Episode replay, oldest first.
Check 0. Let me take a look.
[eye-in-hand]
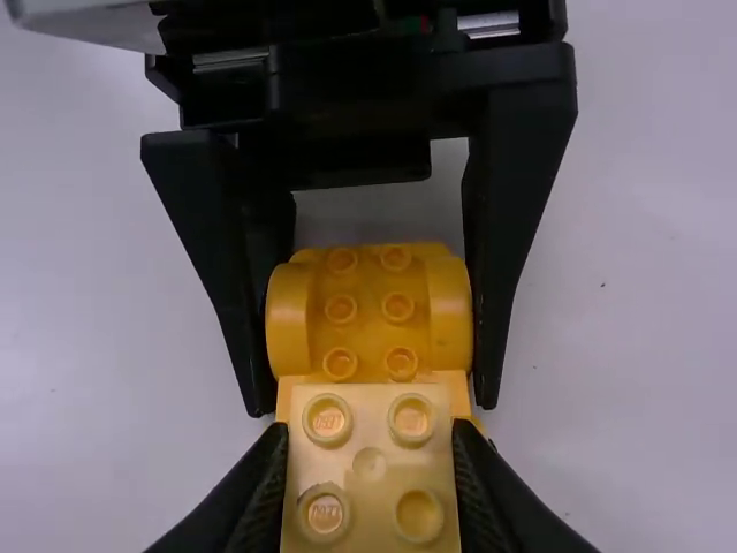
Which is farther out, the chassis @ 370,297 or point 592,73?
Point 592,73
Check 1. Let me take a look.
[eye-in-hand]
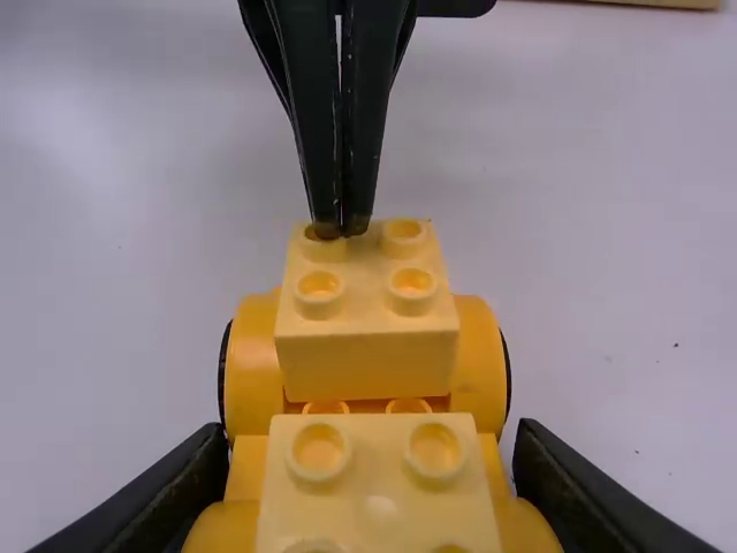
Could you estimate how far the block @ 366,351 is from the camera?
7.9 centimeters
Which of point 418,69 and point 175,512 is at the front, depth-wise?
Point 175,512
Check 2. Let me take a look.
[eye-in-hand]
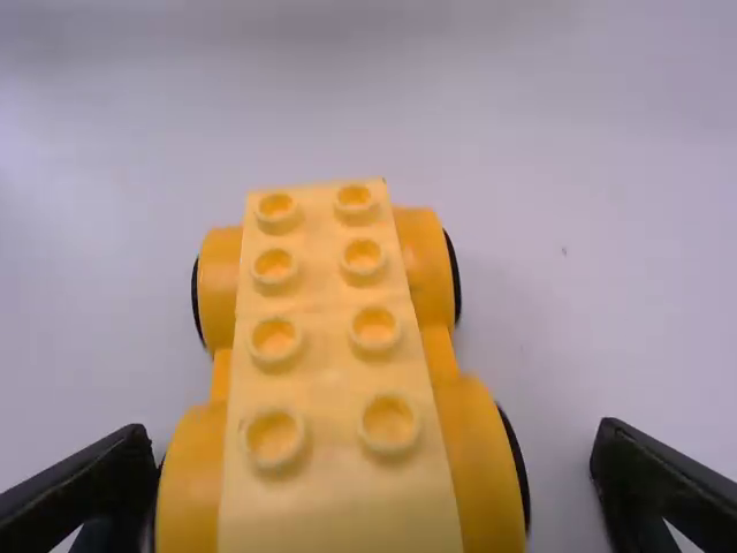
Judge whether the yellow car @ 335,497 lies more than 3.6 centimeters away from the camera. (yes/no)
Yes
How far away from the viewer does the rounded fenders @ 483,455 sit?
7.0 centimeters
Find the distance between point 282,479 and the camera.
6.2 centimeters
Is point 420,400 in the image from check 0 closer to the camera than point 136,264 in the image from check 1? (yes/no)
Yes
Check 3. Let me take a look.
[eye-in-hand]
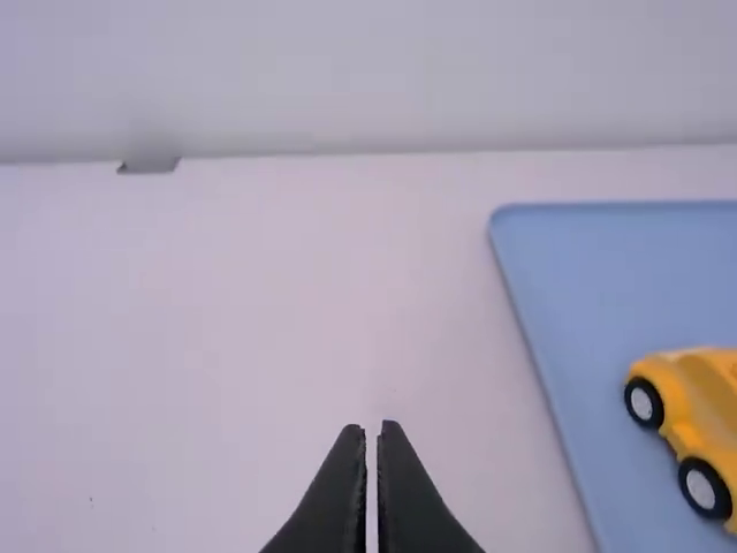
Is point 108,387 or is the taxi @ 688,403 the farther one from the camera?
Point 108,387
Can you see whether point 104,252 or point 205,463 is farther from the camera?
Point 104,252
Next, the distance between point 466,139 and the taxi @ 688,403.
38.6 centimeters
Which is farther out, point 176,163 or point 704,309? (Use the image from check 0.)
Point 704,309
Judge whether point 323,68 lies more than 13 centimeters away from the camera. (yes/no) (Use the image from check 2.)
Yes
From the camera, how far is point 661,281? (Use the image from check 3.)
35.1 centimeters
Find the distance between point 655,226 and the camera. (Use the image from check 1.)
17.1 centimeters
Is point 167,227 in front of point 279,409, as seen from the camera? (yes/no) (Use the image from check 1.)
No
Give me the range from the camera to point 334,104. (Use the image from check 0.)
10.0 centimeters
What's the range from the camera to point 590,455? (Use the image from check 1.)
11.0 centimeters
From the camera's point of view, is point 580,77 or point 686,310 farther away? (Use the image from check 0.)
Point 580,77
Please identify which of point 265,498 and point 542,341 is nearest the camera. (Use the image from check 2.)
Point 265,498
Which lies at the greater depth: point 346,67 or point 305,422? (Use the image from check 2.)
Point 346,67
